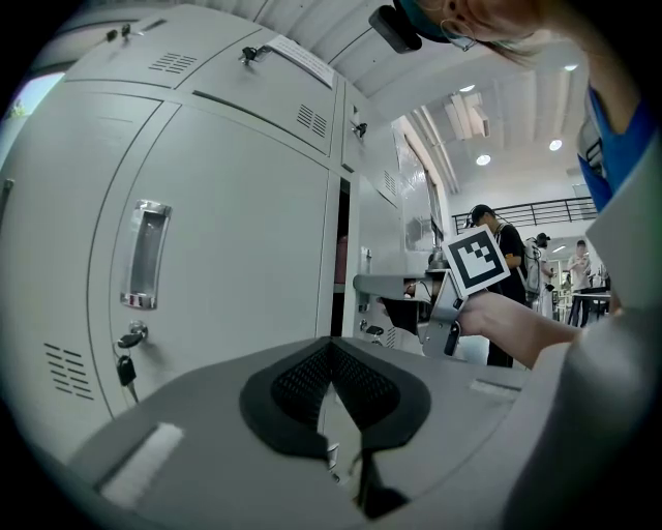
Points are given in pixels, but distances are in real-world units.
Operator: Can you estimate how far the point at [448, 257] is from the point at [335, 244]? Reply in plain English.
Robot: Roughly 173 mm.
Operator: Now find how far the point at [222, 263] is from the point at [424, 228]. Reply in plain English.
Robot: Around 834 mm.
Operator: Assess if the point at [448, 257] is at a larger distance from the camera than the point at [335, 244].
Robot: no
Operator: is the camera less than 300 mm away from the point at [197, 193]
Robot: yes
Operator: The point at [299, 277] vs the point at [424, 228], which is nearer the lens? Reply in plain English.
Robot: The closer one is the point at [299, 277].
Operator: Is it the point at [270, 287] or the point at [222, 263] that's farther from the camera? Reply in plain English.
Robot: The point at [270, 287].
